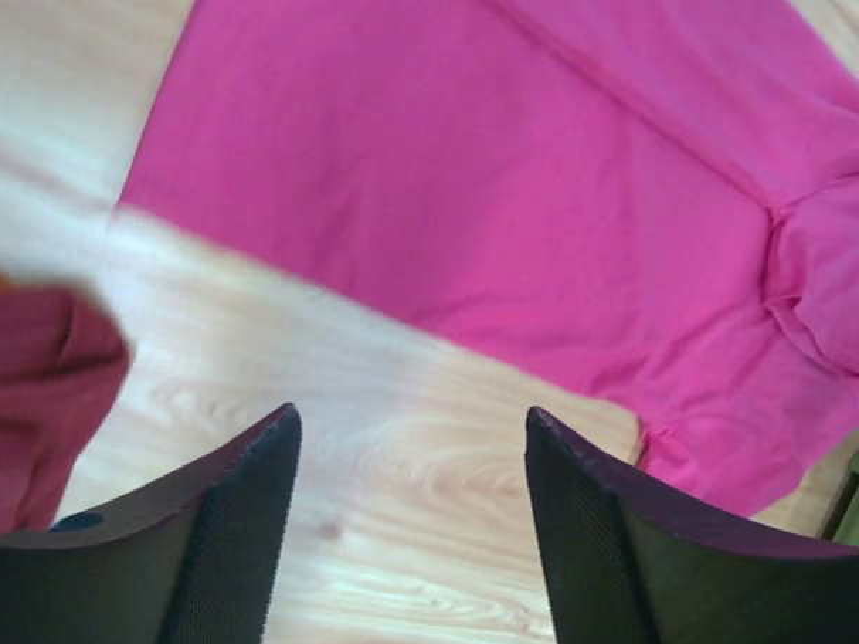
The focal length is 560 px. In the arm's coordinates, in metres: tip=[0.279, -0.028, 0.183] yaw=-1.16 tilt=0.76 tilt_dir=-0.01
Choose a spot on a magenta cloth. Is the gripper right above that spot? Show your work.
Magenta cloth: at (601, 192)
Going straight down, the gripper lands at: (300, 326)
Error right in the picture ≈ 0.191 m
Error up in the picture ≈ 0.079 m
Picture right, in the arm's axes = (cos(yaw), sin(yaw)) = (cos(-1.16), sin(-1.16)) = (0.399, -0.917)
Picture up, in the arm's axes = (-sin(yaw), cos(yaw)) = (0.917, 0.399)
Move = error right · picture right + error up · picture up = 0.191 · (0.399, -0.917) + 0.079 · (0.917, 0.399) = (0.149, -0.144) m
Goal = tip + move = (0.279, -0.028) + (0.149, -0.144) = (0.428, -0.172) m
Distance to move = √(0.149² + (-0.144)²) = 0.207 m
Lined up (within 0.02 m)? 0.207 ≥ 0.02, so no
